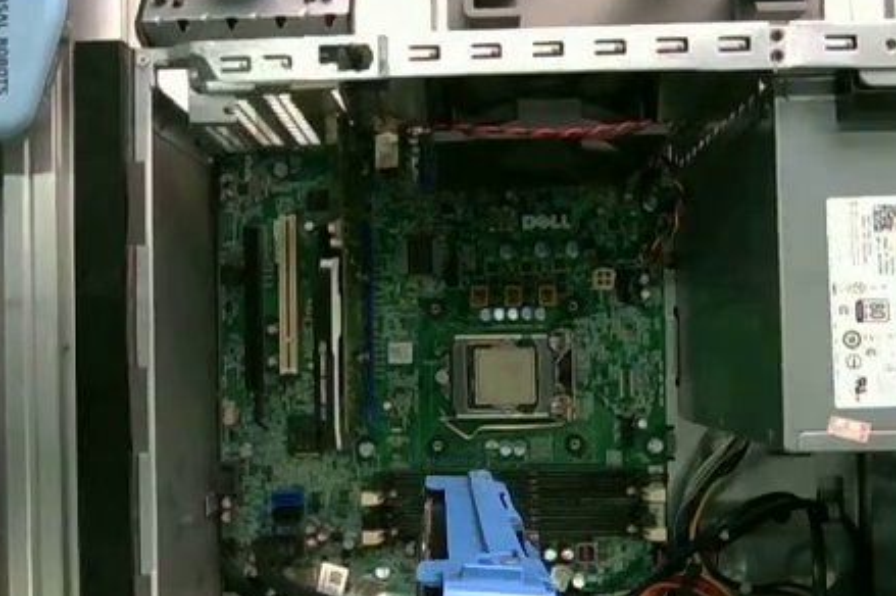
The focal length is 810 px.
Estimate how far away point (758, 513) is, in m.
0.44
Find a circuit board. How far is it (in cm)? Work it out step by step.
Pixel: (419, 325)
Opposite edges: (221, 373), (664, 363)
Apparent size = sqrt((664 - 221)^2 + (373 - 363)^2) = 443 px
Real size ≈ 24.1 cm
Depth = focal length * real size / apparent size = 810 * 24.1 / 443 = 44.1 cm
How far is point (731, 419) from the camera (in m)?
0.36
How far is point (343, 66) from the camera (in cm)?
28.9
